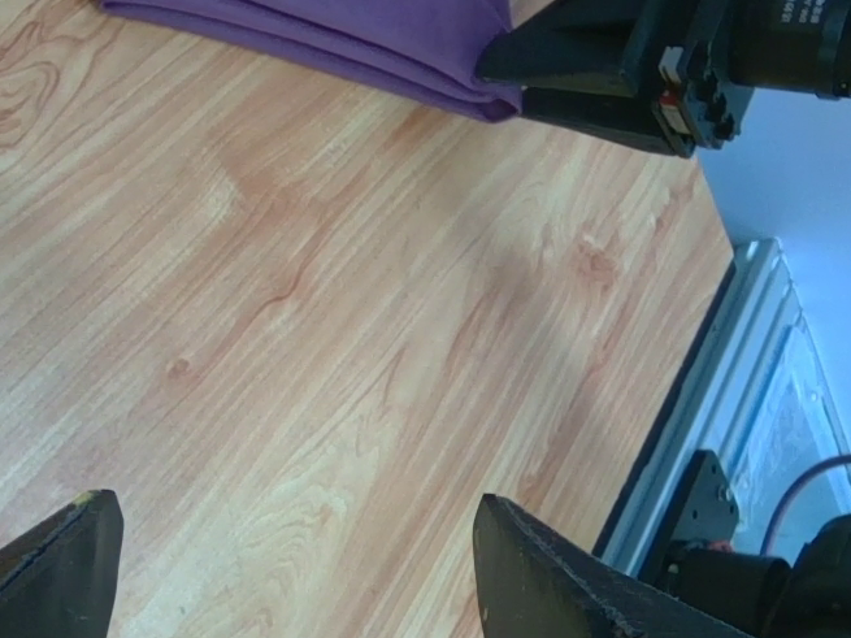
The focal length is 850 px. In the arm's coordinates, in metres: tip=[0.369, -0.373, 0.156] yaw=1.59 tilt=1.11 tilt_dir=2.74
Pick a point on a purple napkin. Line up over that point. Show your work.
Purple napkin: at (377, 5)
Spot straight below the gripper: (4, 496)
Error right in the picture ~ 0.131 m
Error up in the picture ~ 0.195 m
Picture right, in the arm's axes = (cos(yaw), sin(yaw)) = (cos(1.59), sin(1.59)) = (-0.019, 1.000)
Picture up, in the arm's axes = (-sin(yaw), cos(yaw)) = (-1.000, -0.019)
Move = error right * picture right + error up * picture up = 0.131 * (-0.019, 1.000) + 0.195 * (-1.000, -0.019) = (-0.197, 0.127) m
Target = tip + move = (0.369, -0.373) + (-0.197, 0.127) = (0.172, -0.246) m
Distance to move = sqrt((-0.197)**2 + 0.127**2) = 0.234 m
Already lined up (within 0.02 m)? 0.234 >= 0.02, so no
